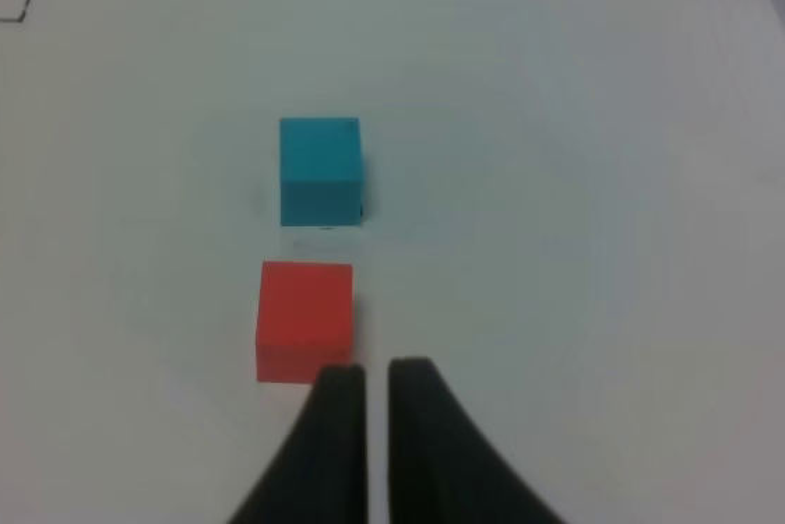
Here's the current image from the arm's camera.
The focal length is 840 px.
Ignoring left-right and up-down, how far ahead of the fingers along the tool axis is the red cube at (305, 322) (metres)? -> around 0.214 m
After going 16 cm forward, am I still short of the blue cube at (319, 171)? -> yes
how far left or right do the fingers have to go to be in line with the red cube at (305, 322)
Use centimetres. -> 1.7 cm to the left
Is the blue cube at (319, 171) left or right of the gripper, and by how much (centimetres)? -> 1.1 cm to the left
